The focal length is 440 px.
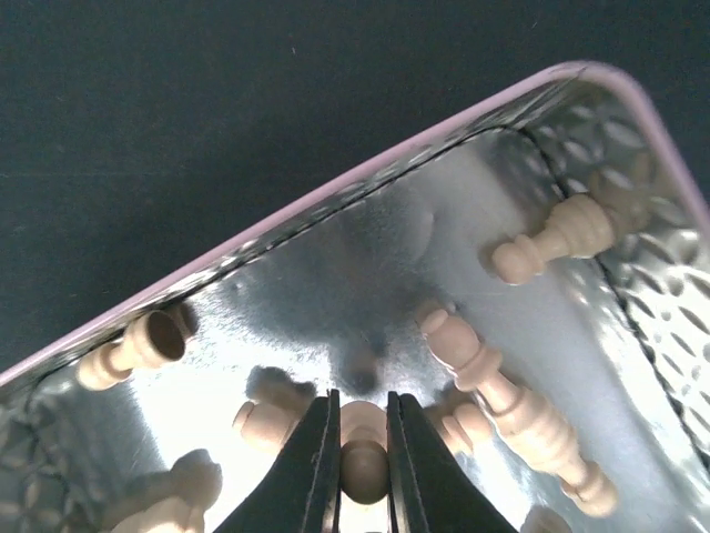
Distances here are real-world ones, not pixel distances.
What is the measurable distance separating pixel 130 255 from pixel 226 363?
0.043m

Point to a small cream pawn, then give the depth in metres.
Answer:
(365, 468), 0.083 metres

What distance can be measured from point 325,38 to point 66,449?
14.4 centimetres

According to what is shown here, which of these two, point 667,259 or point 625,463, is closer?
point 667,259

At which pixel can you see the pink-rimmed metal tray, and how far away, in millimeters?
[334,189], 77 millimeters

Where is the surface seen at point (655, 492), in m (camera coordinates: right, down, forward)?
(0.089, 0.065, 0.125)

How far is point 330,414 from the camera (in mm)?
80

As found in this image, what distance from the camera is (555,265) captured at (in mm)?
121

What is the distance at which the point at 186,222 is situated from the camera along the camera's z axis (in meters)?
0.127

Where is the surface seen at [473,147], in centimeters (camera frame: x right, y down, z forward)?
(3.4, -3.3, 11.9)

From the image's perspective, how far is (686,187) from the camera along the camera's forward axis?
75 mm

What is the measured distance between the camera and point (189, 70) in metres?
0.124

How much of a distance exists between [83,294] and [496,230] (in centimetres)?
12.3

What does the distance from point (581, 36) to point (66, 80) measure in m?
0.148

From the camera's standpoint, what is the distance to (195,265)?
79 mm

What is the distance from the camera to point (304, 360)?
0.126 metres

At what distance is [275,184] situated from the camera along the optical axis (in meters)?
0.126

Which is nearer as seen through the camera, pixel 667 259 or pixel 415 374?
pixel 667 259
